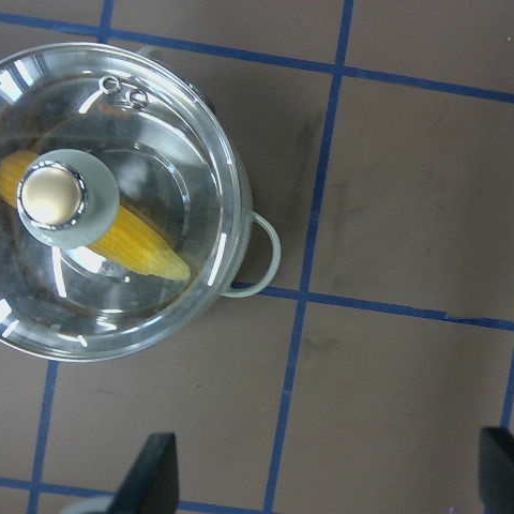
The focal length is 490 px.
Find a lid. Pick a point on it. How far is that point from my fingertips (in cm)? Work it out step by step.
Where the fingertips would meet: pixel (324, 439), depth: about 16.0 cm
Lid: pixel (93, 200), depth: about 32.8 cm
Ahead = object depth - fingertip depth = 32.8 - 16.0 = 16.8 cm
Right of the fingertips: about -14.2 cm
Down from the fingertips: about -9.5 cm
Total distance = sqrt(ahead^2 + right^2 + down^2) = sqrt(16.8^2 + (-14.2)^2 + (-9.5)^2) = 24.0 cm
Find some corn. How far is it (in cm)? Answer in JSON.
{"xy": [131, 243], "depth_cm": 41.6}
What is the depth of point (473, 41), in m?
0.516
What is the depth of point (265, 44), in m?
0.508
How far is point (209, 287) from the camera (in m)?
0.385
